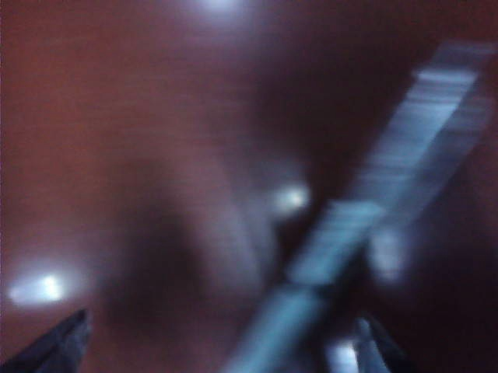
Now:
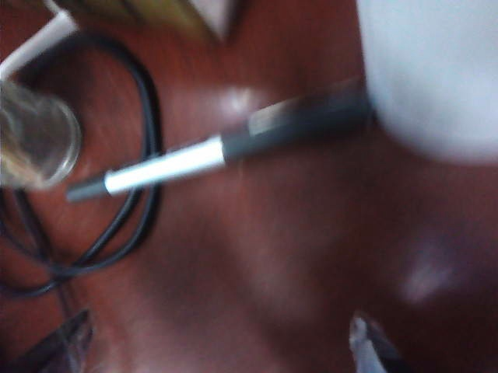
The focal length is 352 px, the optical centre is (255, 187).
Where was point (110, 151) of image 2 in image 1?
out of view
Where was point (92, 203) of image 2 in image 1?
out of view
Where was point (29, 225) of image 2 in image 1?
out of view
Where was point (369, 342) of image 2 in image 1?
on the gripper
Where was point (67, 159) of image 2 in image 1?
out of view
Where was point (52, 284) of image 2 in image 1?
out of view
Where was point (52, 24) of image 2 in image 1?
out of view
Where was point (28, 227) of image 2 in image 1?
out of view
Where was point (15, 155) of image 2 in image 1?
out of view
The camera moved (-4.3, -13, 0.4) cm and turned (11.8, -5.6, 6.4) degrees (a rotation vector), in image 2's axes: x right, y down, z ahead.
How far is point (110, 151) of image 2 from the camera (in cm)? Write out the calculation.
Match in image 1: out of view, so can't triangulate
Estimated depth ≈ 17.0 cm
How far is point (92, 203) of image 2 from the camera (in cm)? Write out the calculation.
Match in image 1: out of view, so can't triangulate
Estimated depth ≈ 17.1 cm
